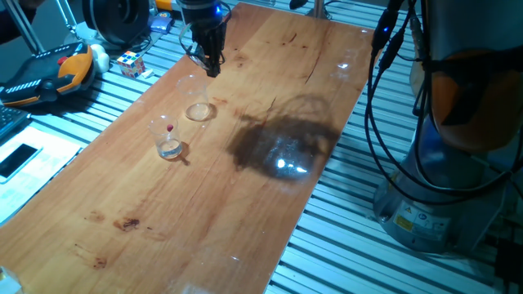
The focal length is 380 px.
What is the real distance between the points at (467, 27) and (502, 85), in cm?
8.3
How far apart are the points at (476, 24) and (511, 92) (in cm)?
9.4
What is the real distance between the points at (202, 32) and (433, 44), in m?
0.431
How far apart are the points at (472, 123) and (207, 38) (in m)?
0.504
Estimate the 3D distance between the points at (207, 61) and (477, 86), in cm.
50.5
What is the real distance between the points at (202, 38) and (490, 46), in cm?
49.7
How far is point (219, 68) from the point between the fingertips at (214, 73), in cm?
1.7
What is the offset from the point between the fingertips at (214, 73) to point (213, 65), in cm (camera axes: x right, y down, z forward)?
0.2, -0.9, -3.4
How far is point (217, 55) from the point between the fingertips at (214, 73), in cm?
4.8
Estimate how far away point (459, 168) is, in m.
0.549
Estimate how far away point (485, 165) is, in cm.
51.6
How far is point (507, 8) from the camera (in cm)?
42.8
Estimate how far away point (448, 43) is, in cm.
47.3
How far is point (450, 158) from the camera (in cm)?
53.6
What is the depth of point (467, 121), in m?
0.486
